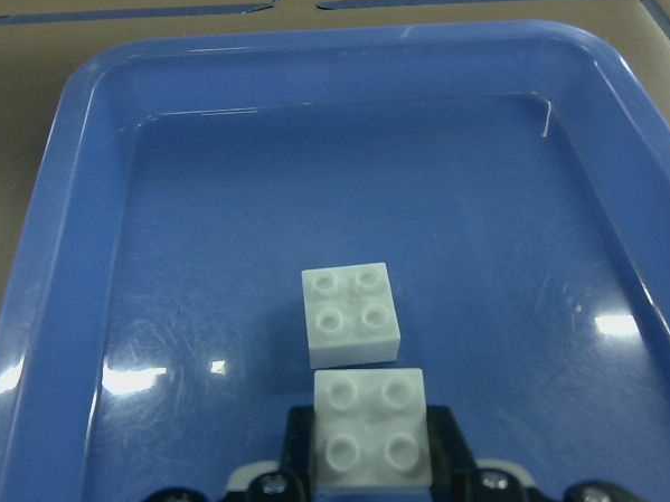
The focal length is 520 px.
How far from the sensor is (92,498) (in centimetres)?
16.8

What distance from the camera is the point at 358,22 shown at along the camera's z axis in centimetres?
32.4

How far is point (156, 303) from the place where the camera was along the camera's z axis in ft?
0.685

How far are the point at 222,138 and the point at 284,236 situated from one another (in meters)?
0.070

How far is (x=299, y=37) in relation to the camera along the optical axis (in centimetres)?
26.0

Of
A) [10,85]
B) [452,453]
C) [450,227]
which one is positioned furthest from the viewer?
[10,85]

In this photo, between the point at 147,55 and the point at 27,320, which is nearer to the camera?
the point at 27,320

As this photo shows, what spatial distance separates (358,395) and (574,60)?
0.694 ft

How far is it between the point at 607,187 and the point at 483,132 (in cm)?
6.5

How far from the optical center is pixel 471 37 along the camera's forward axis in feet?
0.864

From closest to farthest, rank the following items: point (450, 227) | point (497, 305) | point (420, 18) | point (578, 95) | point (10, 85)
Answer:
point (497, 305) → point (450, 227) → point (578, 95) → point (10, 85) → point (420, 18)

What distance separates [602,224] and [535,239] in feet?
0.109

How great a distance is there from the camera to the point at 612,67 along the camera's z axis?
0.250 metres

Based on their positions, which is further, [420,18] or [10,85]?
[420,18]

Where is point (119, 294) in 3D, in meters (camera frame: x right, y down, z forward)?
(-0.088, 0.018, 0.211)

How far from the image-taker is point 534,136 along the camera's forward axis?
0.870 feet

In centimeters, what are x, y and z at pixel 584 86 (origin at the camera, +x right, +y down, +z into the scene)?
(12.4, -8.2, 25.9)

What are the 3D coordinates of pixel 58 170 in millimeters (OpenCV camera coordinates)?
(-111, -32, 207)

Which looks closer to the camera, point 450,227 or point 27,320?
point 27,320

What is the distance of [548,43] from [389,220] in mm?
129

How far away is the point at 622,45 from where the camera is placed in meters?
0.314

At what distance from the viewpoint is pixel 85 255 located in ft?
0.668

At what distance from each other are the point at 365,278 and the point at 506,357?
62 millimetres
